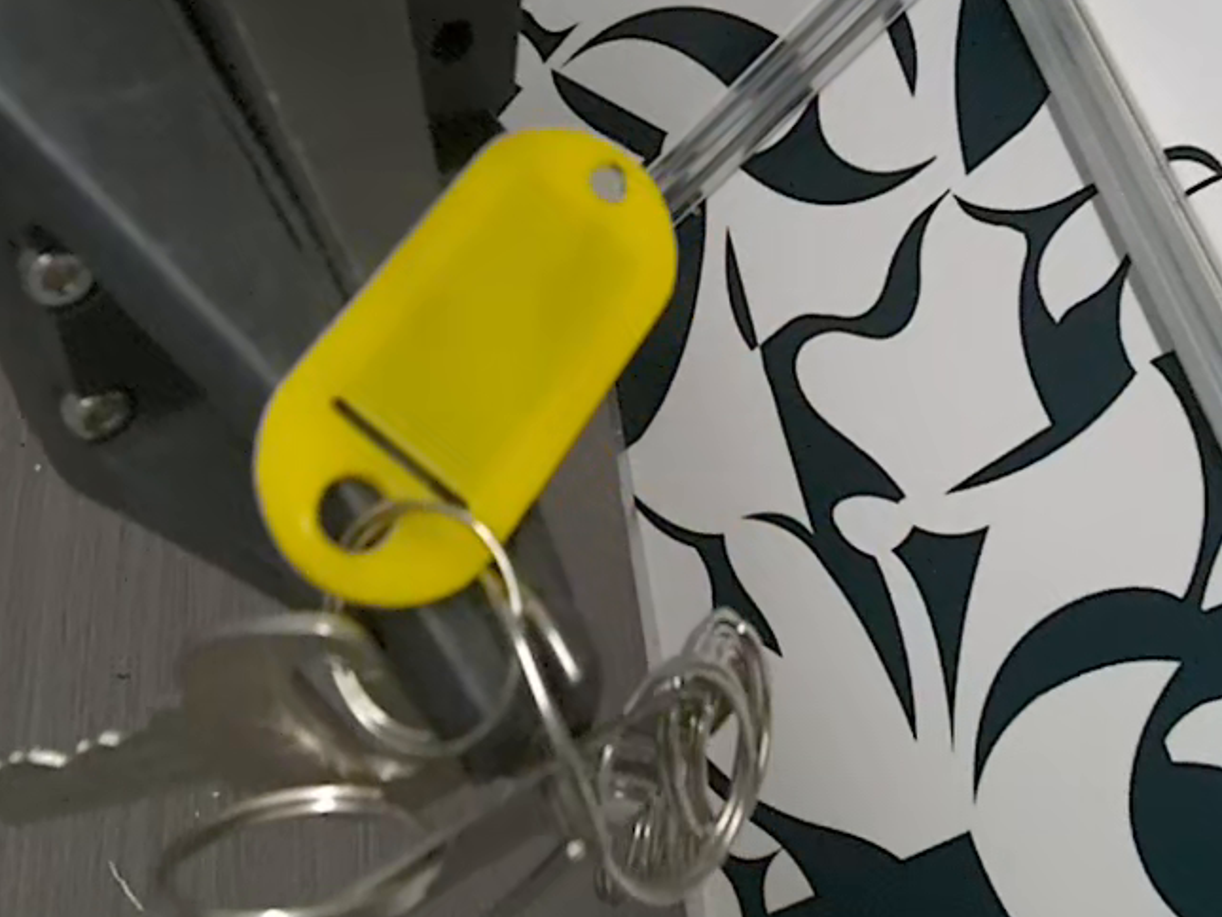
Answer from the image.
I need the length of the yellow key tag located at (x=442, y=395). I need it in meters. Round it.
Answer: 0.05 meters.
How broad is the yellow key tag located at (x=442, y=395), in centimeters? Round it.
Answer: 2 centimeters.
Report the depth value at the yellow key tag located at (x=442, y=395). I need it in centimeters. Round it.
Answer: 11 centimeters.
